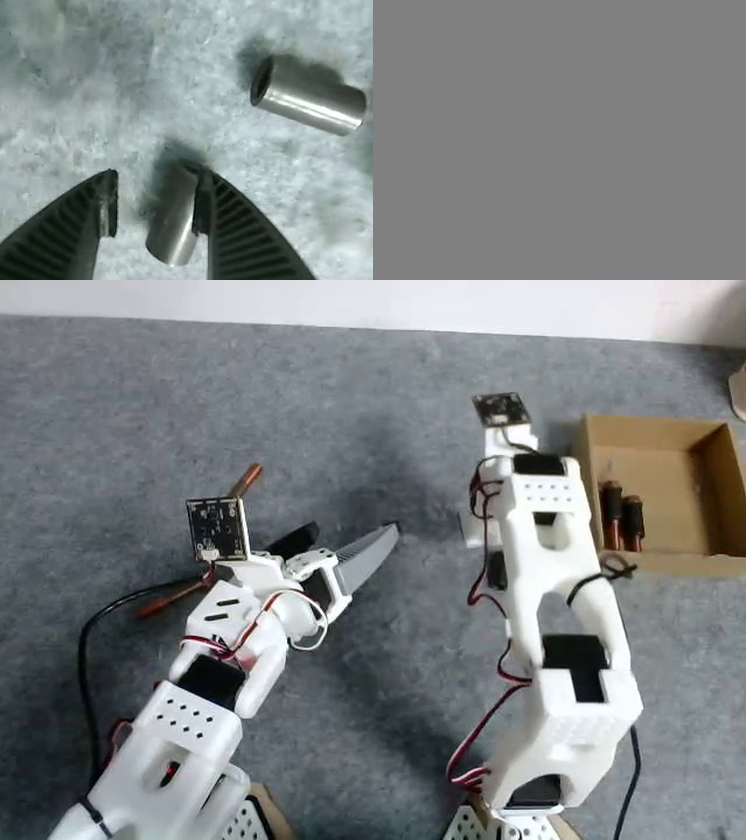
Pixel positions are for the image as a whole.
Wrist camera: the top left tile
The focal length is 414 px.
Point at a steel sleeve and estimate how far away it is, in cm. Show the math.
Position in the image: (174, 218)
Edge pixels: (164, 262), (191, 171)
Apparent size = sqrt((191 - 164)**2 + (262 - 171)**2) = 95 px
True size ~ 3.4 cm
Distance from the camera = focal length * true size / apparent size = 414 * 3.4 / 95 = 14.8 cm
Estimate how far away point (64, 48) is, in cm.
14.6
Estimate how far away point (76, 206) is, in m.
0.103
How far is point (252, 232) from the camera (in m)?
0.098
